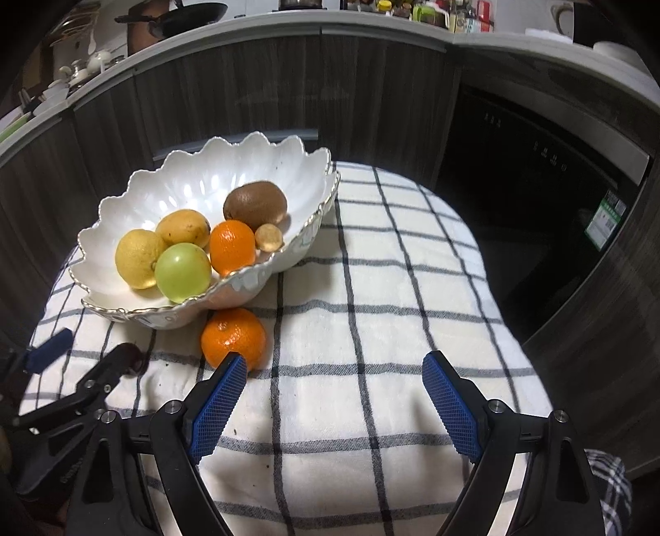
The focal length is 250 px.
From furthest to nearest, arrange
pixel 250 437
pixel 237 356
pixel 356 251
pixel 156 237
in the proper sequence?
pixel 356 251 > pixel 156 237 > pixel 250 437 > pixel 237 356

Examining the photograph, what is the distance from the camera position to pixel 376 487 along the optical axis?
0.381 feet

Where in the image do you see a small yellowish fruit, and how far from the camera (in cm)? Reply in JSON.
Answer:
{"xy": [268, 238], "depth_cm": 20.8}

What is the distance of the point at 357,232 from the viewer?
0.266m

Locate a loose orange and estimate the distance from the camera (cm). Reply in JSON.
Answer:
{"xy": [233, 338], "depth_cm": 14.7}

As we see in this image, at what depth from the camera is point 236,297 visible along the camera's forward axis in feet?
0.495

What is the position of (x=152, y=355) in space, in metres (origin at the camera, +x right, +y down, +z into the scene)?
(-0.151, 0.060, 0.165)

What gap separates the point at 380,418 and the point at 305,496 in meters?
0.071

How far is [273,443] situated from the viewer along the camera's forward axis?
13.4cm

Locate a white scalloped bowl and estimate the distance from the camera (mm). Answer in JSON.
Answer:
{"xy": [198, 182], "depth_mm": 292}

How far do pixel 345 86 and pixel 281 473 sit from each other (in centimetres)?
80.3

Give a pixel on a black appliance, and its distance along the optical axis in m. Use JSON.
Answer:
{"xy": [536, 165], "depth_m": 0.321}

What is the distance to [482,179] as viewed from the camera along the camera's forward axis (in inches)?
20.44

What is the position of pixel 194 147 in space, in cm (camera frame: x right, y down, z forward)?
(-45.8, -44.6, 64.9)

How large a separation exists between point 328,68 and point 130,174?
0.795m

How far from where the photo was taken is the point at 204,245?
0.222 m

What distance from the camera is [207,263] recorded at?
0.178 meters

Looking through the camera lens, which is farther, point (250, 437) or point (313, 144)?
point (313, 144)

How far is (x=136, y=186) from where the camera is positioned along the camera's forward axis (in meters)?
0.240

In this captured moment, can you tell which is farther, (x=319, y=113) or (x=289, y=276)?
(x=319, y=113)

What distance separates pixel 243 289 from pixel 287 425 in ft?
0.299

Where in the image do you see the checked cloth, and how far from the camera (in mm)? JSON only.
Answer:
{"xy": [392, 289], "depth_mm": 217}
